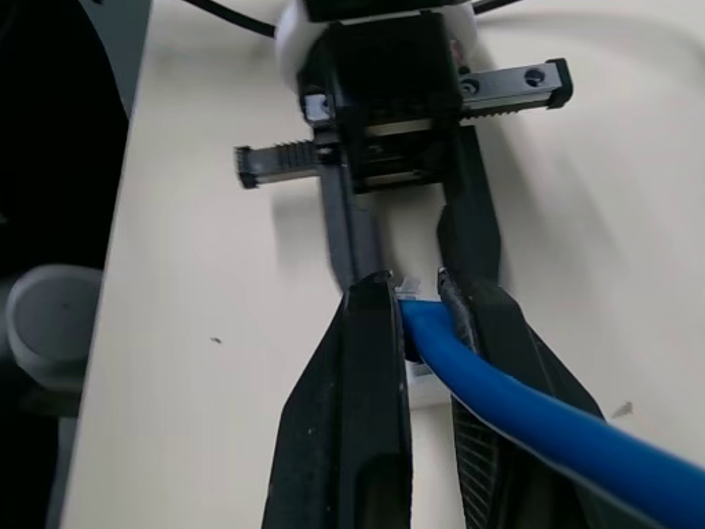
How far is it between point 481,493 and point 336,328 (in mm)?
28

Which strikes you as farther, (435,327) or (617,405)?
(617,405)

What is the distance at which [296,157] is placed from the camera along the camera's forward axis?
0.546ft

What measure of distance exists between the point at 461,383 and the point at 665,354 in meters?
0.12

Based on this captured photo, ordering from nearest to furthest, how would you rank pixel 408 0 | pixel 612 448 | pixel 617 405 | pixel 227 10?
1. pixel 612 448
2. pixel 408 0
3. pixel 617 405
4. pixel 227 10

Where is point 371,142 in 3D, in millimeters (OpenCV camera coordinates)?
(5, -34, 150)

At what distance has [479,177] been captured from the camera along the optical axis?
0.16 metres

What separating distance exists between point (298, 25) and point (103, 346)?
5.09 inches

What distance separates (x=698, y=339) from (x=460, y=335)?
12.3 cm

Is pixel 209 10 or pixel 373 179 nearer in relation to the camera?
pixel 373 179

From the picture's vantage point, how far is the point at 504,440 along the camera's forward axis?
6.2 cm

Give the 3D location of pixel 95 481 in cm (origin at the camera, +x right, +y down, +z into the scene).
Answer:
(-7.8, 6.6, 16.7)

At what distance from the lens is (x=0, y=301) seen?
280 mm

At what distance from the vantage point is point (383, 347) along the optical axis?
0.229ft

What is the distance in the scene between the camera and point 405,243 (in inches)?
7.33

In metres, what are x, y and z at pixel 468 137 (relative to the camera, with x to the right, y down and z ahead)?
(0.034, -0.038, 0.158)

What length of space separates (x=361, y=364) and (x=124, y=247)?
0.569 feet

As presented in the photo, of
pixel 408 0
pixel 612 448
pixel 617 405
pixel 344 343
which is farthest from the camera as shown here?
pixel 617 405

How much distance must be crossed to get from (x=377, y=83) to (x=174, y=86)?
5.58 inches

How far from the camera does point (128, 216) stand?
0.22 meters

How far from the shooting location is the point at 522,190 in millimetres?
191

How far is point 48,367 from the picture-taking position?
0.27 metres

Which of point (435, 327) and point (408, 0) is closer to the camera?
point (435, 327)
